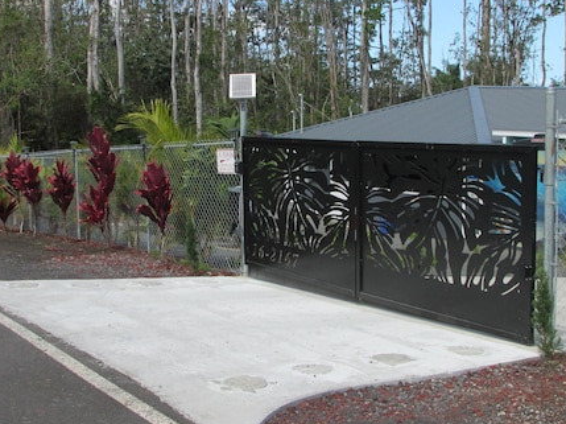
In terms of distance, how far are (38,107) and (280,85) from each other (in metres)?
19.3

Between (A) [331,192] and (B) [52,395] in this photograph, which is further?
(A) [331,192]

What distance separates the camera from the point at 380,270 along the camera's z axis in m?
7.51

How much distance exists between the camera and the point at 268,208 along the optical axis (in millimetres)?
9273

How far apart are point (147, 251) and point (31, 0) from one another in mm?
29365

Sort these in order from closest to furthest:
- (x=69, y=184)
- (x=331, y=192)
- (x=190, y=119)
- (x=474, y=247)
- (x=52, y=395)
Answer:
(x=52, y=395) → (x=474, y=247) → (x=331, y=192) → (x=69, y=184) → (x=190, y=119)

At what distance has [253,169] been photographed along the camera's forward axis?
31.1 ft

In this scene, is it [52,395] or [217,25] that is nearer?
[52,395]

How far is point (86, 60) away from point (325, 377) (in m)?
30.5

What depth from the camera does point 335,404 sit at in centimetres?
494

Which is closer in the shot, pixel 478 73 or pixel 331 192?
pixel 331 192

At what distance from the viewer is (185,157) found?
35.3 ft

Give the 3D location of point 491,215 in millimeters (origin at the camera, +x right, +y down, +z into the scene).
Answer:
(1783, 32, 6383)

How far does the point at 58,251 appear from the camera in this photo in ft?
40.8

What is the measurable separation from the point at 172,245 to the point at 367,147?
4.60 meters

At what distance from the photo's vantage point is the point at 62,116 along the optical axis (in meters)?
27.5

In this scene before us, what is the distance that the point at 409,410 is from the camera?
4.87 m

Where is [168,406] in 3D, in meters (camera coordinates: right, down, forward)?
(-0.75, 1.27, 4.84)

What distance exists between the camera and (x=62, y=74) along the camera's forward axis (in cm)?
3049

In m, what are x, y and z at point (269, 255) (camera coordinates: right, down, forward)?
(-0.17, 0.55, 9.33)

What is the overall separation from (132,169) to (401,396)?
26.1ft

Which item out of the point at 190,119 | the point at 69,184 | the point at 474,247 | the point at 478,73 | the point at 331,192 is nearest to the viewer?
the point at 474,247

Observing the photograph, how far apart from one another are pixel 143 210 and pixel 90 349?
4.90 m
